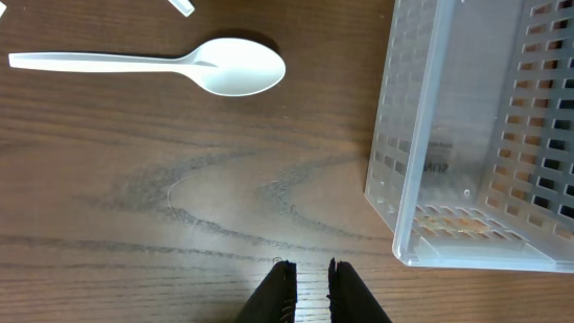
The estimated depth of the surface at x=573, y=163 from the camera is 0.200 meters.
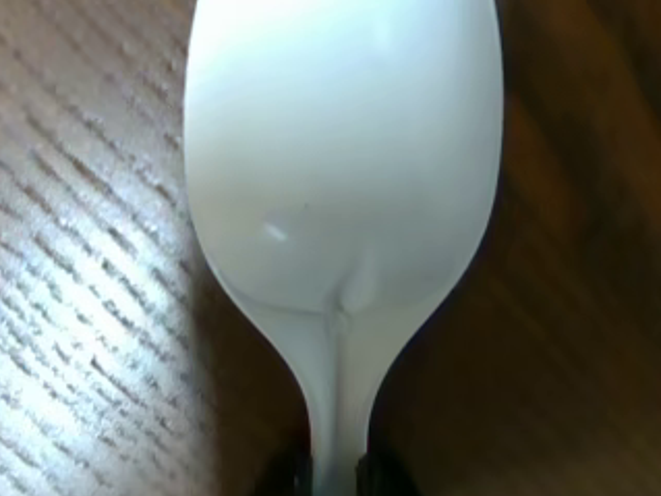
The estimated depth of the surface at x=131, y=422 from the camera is 0.093 meters.
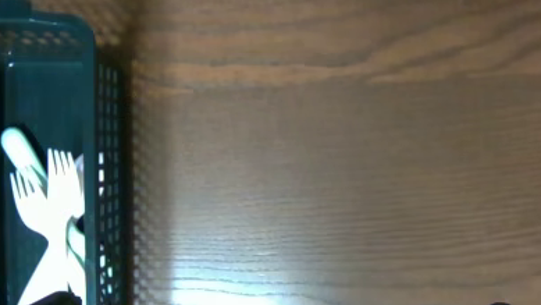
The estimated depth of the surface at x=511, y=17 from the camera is 0.347 meters.
